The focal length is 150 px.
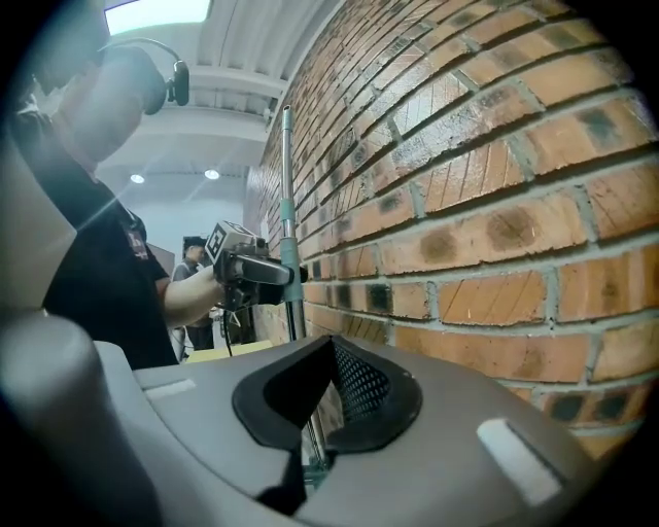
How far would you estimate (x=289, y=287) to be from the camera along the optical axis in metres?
0.215

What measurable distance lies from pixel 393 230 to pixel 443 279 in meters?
0.092

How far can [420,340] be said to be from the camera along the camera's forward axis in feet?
0.565

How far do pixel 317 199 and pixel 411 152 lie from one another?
0.259 meters

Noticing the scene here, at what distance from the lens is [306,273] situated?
25.5cm

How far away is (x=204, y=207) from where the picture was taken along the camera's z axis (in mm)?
3640

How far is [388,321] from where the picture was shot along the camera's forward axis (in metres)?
0.216

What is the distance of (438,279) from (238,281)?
295 mm

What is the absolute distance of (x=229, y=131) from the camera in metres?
1.059

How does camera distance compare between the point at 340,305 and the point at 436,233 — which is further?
the point at 340,305

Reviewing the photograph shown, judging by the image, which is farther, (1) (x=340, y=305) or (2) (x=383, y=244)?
(1) (x=340, y=305)

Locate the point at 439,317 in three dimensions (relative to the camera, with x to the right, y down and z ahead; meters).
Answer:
(0.126, 0.066, 0.154)

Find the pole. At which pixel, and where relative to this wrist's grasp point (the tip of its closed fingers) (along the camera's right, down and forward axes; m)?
[286, 196], offset (-0.064, -0.158, 0.128)

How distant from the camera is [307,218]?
442 millimetres

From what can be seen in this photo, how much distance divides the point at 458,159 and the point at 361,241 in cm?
18.1

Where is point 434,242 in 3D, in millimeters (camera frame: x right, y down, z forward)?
(119, -22, 160)

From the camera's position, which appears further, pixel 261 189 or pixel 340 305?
pixel 261 189

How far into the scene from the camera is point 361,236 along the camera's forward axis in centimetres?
25.8
